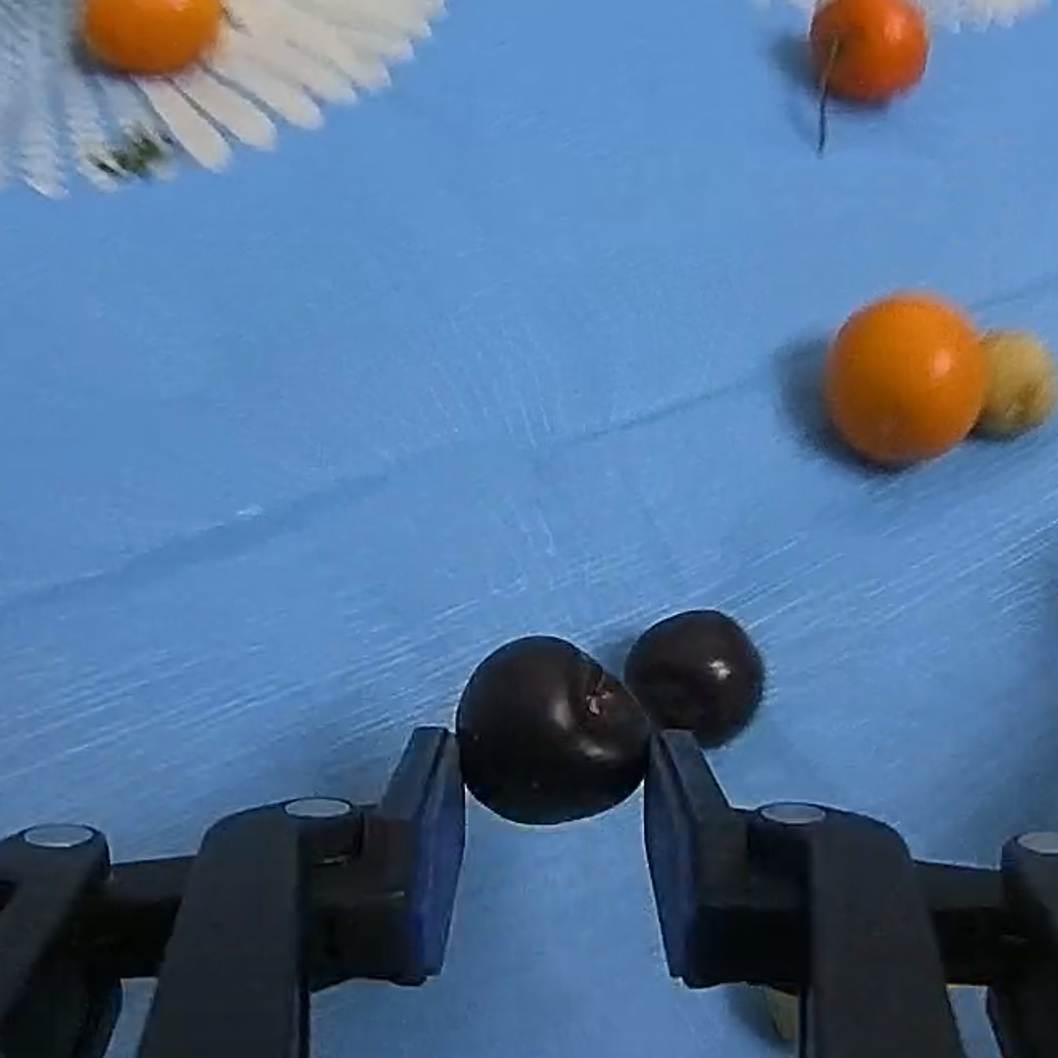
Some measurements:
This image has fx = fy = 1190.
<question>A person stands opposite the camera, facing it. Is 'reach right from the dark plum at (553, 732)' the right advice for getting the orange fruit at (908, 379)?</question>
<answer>No.</answer>
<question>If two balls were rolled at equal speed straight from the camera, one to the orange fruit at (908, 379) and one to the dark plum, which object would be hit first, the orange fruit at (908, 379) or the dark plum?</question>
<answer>The dark plum.</answer>
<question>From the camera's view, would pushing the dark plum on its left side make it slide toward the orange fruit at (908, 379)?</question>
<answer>Yes.</answer>
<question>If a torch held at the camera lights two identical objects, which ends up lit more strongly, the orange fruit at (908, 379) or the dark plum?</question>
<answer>The dark plum.</answer>
